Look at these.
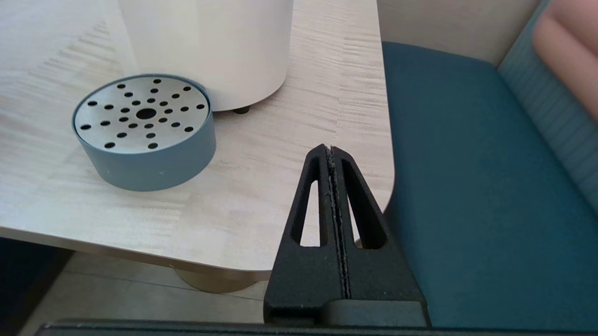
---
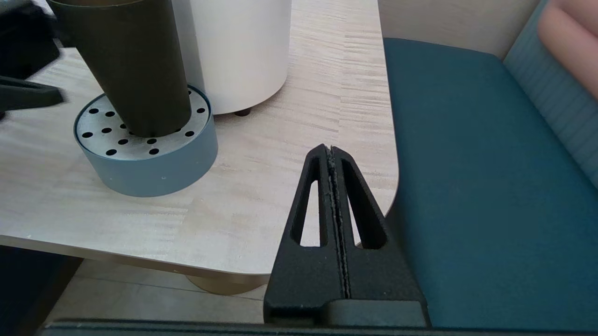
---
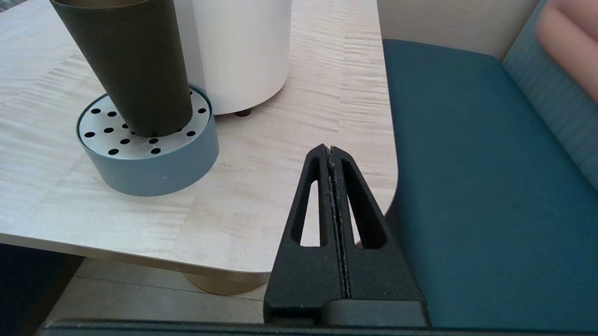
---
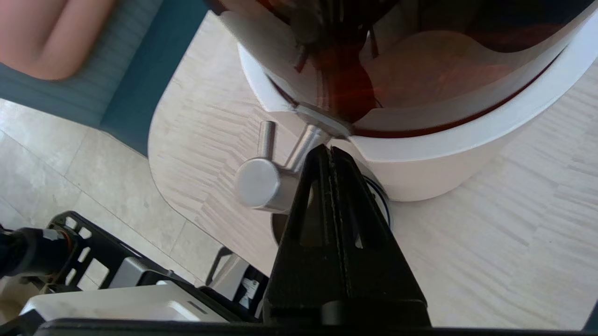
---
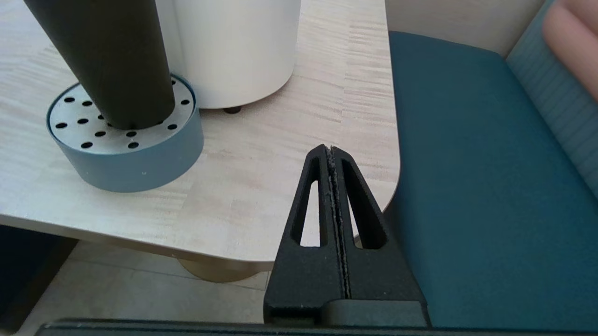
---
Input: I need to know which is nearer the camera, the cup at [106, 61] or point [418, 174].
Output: The cup at [106, 61].
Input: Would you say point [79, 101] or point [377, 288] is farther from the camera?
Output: Point [79, 101].
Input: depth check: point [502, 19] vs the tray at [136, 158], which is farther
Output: Point [502, 19].
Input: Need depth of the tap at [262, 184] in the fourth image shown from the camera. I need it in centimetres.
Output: 14.5 centimetres.
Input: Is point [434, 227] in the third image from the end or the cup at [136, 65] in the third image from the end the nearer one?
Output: The cup at [136, 65] in the third image from the end.
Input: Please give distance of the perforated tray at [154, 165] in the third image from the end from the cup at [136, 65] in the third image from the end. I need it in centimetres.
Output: 8.6 centimetres.
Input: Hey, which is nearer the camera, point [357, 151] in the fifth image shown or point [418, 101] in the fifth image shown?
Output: Point [357, 151] in the fifth image shown.
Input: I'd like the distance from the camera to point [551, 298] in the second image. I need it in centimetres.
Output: 55.4 centimetres.
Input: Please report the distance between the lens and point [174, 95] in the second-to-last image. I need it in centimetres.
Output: 53.9 centimetres.
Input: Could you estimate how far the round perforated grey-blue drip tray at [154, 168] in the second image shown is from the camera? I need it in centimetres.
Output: 26.0 centimetres.
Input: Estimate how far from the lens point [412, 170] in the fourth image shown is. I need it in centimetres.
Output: 17.8 centimetres.
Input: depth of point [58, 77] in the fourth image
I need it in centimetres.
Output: 90.2 centimetres.
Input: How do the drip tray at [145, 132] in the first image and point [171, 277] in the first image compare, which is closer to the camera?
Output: The drip tray at [145, 132] in the first image.
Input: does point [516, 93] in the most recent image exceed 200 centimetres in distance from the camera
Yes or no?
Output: No.
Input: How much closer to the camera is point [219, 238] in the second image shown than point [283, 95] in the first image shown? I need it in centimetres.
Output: 15.2 centimetres.
